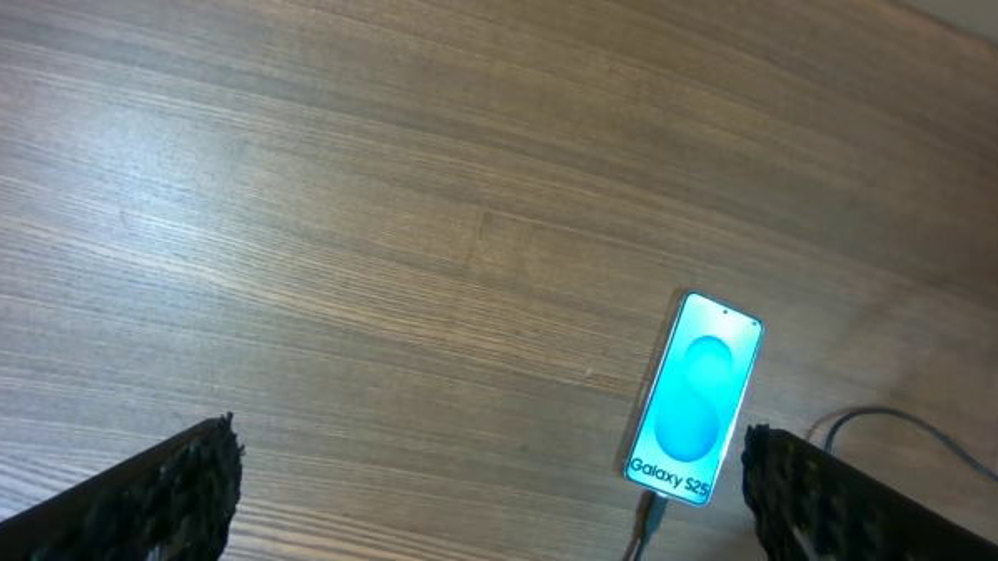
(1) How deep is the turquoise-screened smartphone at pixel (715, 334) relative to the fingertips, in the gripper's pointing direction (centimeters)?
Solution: Roughly 27.1 cm.
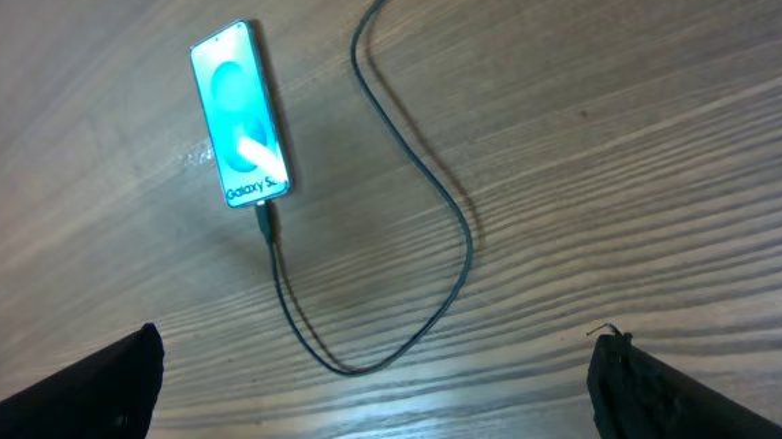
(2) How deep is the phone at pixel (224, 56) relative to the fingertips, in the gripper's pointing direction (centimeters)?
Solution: Roughly 31.0 cm.
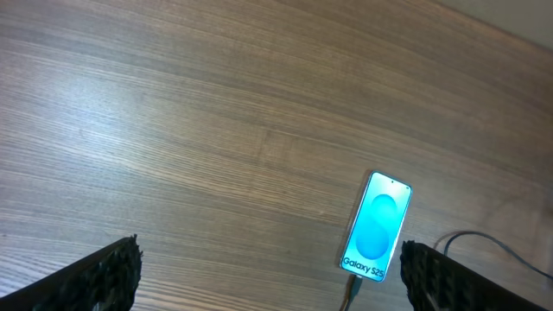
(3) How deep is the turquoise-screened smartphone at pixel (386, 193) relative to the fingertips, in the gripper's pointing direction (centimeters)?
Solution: Roughly 27.0 cm.
